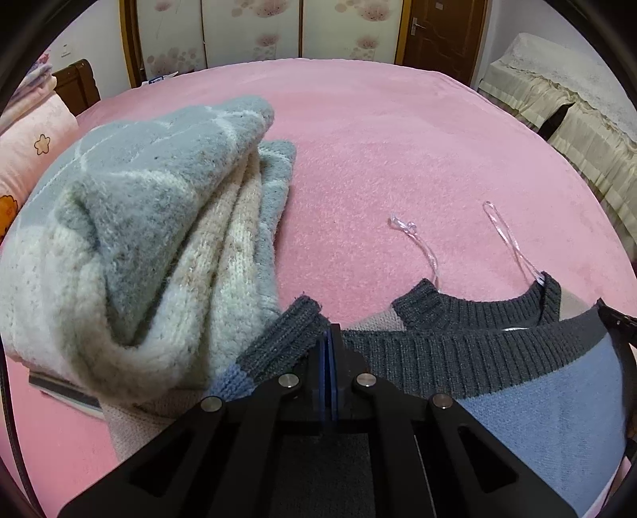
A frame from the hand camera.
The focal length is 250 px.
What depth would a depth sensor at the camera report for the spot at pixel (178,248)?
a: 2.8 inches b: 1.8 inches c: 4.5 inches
a: 2.8 inches
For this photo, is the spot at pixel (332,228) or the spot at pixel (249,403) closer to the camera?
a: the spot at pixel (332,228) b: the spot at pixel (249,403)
b: the spot at pixel (249,403)
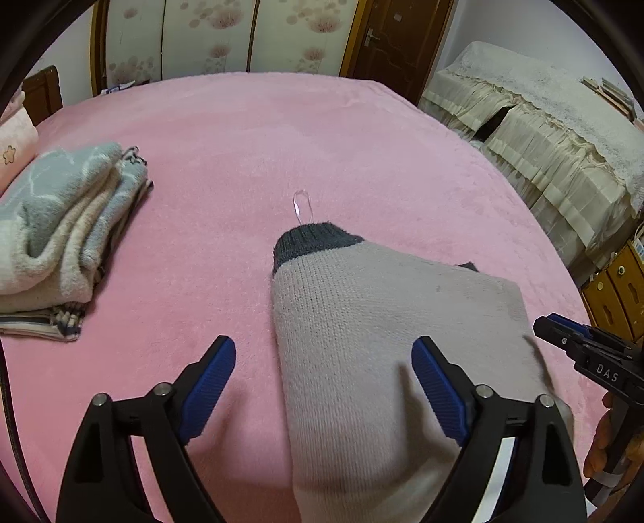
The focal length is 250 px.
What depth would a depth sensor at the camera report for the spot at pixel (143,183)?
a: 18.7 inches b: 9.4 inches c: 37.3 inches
b: 9.4 inches
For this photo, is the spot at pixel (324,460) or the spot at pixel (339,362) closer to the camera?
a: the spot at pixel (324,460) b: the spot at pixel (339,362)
a: the spot at pixel (324,460)
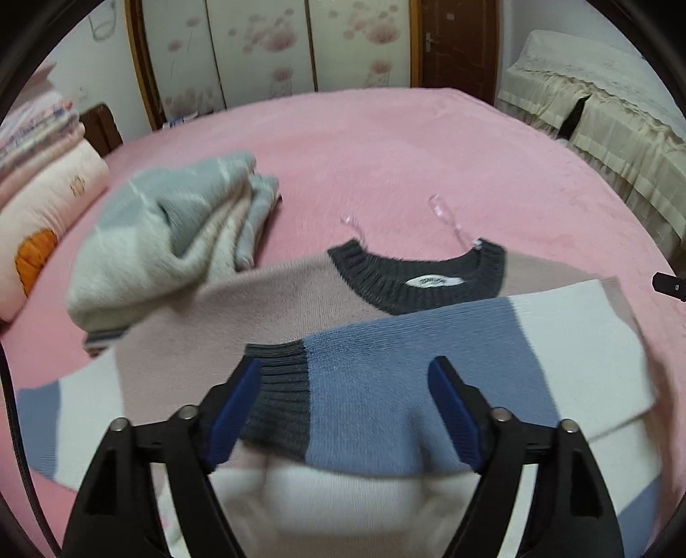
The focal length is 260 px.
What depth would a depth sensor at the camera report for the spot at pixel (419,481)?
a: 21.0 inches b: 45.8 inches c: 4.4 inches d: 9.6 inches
c: 4.4 inches
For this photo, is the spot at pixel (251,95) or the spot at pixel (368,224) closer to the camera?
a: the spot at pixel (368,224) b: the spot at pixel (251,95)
a: the spot at pixel (368,224)
